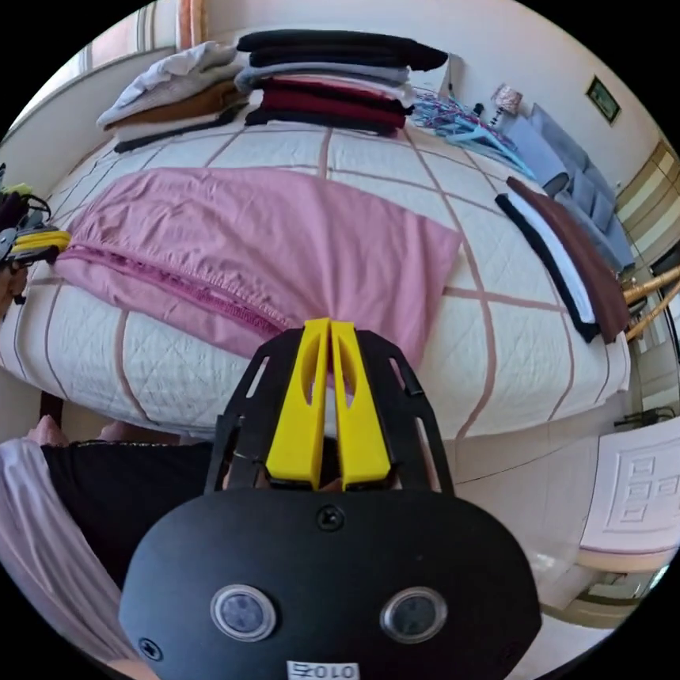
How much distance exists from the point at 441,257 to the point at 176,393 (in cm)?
25.3

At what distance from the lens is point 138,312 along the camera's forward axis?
5.31 inches

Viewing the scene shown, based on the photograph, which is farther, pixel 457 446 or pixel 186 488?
pixel 457 446

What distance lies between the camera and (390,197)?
0.716ft

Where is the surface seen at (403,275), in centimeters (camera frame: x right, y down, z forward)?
(5.1, -5.3, 17.4)

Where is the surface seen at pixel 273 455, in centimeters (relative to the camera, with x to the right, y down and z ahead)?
(-2.0, 3.5, 6.1)

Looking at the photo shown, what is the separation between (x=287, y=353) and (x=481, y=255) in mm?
234

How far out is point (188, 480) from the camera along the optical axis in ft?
0.438

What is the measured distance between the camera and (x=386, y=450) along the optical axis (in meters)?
0.064

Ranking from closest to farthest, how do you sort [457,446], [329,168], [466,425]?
[466,425]
[329,168]
[457,446]

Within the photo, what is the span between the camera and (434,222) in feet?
0.660

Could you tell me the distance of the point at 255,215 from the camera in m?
0.174

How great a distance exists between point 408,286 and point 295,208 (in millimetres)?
122

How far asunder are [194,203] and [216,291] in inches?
5.11

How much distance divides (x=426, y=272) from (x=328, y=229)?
89mm

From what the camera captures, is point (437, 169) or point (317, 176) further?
point (437, 169)

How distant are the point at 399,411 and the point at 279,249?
0.146 m

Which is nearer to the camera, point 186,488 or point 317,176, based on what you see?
point 186,488

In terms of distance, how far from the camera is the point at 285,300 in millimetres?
151

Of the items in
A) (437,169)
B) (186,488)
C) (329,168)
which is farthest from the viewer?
(437,169)

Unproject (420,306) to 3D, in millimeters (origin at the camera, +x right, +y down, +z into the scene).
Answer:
(63, -26, 167)

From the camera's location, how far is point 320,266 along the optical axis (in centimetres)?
16.2

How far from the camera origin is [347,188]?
0.200 m
